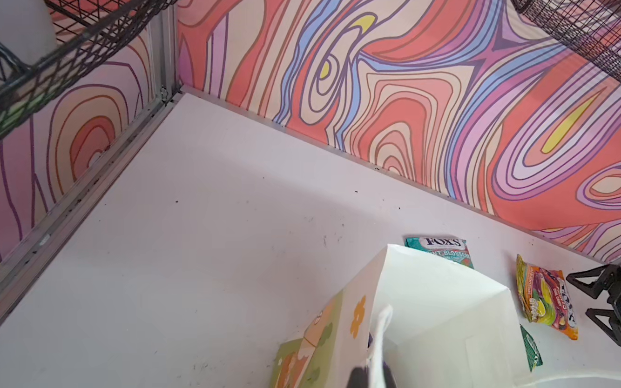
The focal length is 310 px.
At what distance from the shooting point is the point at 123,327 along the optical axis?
38.4 cm

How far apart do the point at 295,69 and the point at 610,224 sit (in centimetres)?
83.7

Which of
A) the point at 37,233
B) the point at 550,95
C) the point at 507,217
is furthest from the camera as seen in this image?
the point at 507,217

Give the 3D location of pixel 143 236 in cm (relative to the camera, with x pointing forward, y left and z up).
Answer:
(45.3, 21.4, -5.4)

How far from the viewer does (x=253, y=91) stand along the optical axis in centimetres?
65.6

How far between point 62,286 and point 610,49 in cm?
80.5

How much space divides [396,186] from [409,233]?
0.113m

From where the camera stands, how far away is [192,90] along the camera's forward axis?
0.668 m

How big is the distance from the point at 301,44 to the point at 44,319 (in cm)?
49.5

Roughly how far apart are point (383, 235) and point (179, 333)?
0.347 metres

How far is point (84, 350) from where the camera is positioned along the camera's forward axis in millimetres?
365

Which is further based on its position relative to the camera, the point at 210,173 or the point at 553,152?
the point at 553,152

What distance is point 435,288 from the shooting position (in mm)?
229

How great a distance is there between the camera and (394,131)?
2.117ft

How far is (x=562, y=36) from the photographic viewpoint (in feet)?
1.457

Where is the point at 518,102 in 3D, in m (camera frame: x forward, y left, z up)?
(0.547, -0.398, 0.166)

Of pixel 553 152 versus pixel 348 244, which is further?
pixel 553 152

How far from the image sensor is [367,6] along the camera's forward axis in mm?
512

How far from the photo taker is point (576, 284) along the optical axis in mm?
514

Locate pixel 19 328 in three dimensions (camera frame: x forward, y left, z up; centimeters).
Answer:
(36.6, 28.7, -12.8)

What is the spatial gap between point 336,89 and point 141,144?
341mm

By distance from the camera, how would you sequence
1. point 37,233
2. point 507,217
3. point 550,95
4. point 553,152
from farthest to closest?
point 507,217
point 553,152
point 550,95
point 37,233
